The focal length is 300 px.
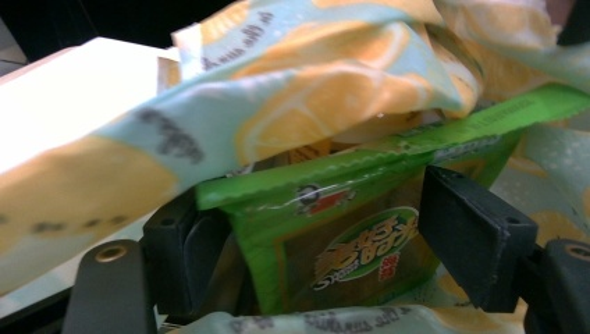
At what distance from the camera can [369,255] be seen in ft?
0.350

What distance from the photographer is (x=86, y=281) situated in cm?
5.5

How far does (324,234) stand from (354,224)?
0.033 feet

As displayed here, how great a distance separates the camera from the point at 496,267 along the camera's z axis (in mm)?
68

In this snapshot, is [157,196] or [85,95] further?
[85,95]

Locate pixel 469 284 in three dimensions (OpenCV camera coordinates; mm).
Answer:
(45, 30, 77)

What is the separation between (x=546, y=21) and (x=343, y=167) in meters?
0.083

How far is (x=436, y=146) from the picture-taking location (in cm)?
7.8

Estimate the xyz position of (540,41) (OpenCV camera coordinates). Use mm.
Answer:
(77, -40, 94)

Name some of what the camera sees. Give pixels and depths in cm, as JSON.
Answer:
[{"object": "green snack packet", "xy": [327, 244], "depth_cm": 9.3}]

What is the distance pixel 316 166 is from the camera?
7.0cm

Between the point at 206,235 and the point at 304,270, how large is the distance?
3.5cm

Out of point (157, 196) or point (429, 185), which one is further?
point (429, 185)

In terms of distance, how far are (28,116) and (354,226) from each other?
35.7 cm

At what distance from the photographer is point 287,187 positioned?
6.8cm

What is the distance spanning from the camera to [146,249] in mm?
66

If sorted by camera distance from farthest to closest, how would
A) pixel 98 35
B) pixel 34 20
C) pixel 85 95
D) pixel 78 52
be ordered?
pixel 98 35 → pixel 34 20 → pixel 78 52 → pixel 85 95

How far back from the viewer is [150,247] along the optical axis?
2.58 inches
